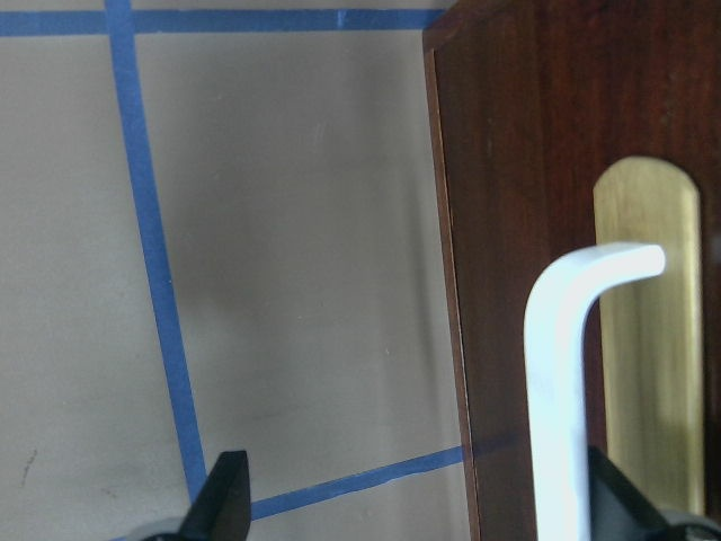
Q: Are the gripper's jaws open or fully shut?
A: Open.
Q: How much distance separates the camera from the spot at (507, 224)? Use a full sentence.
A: The range from the camera to the spot at (507, 224) is 0.222 m.
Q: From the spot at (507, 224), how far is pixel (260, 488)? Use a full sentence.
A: As the crow flies, the spot at (507, 224) to pixel (260, 488) is 0.182 m.
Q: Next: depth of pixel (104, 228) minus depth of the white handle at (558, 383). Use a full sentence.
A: The extra depth of pixel (104, 228) over the white handle at (558, 383) is 0.099 m.
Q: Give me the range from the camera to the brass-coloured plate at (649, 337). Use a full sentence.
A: The camera is separated from the brass-coloured plate at (649, 337) by 0.145 m.
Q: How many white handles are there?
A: There is one white handle.
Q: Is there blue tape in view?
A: Yes, there are strips of blue tape on the grey surface.
